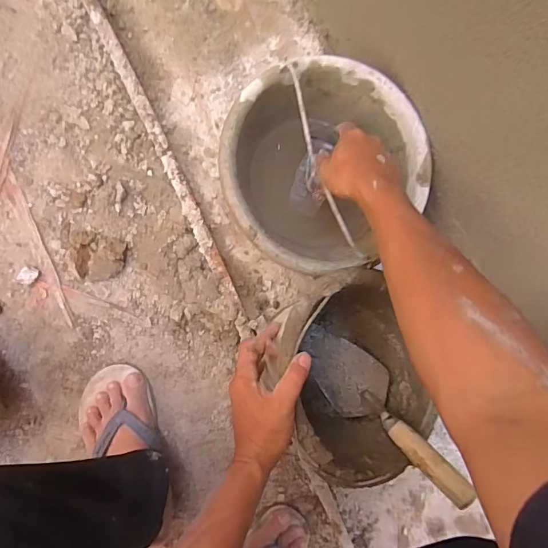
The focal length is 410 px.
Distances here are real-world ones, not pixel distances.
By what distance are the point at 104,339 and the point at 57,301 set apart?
0.09 m

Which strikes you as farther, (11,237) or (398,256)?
(11,237)

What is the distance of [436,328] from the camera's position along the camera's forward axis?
1.026 feet

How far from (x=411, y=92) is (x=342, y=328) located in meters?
0.33

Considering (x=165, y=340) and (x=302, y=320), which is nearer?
(x=302, y=320)

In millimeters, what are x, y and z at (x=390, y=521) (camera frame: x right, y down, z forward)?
(199, 422, 701)

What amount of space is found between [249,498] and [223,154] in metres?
0.37

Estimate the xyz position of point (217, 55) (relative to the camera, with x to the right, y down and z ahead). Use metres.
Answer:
(-0.087, -0.334, 0.629)

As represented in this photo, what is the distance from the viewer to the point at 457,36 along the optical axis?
39.0 cm

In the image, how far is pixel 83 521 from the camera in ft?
1.23

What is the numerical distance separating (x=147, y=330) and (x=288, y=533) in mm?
402

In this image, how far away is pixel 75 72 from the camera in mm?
622

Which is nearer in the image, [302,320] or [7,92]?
[302,320]

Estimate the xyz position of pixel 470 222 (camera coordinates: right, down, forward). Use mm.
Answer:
(239, -63, 501)

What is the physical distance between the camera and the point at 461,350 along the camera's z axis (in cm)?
29.3

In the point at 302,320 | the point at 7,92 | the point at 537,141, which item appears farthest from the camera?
the point at 7,92

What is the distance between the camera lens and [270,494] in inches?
27.22

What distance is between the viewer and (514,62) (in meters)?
0.35

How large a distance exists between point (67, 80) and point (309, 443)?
616 mm

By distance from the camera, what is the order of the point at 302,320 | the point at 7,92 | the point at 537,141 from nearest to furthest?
the point at 537,141, the point at 302,320, the point at 7,92

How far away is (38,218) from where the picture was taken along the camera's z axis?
0.62 meters

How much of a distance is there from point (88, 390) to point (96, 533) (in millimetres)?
264

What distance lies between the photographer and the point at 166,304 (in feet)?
2.13
